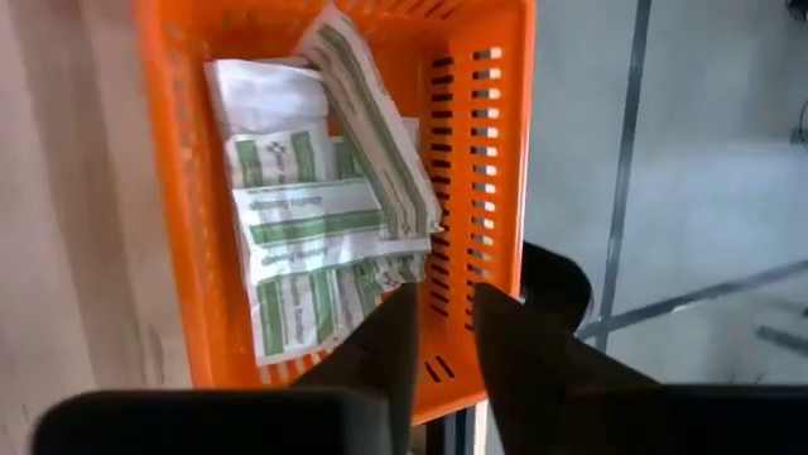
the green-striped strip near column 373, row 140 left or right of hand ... left
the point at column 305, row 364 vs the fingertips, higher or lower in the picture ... lower
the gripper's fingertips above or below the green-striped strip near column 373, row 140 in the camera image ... below
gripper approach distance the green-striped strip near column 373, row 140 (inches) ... 2
